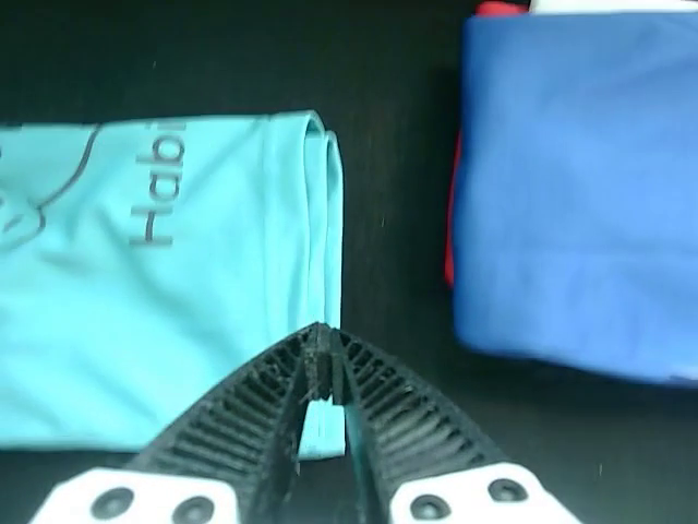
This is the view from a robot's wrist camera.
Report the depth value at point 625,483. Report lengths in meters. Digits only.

0.22

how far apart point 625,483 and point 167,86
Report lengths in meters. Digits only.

0.29

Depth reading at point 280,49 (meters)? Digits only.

0.26

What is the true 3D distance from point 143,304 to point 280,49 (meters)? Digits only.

0.15

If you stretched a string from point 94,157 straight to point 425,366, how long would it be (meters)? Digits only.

0.19

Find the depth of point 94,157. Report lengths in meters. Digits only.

0.24

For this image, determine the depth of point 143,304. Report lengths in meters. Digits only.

0.23

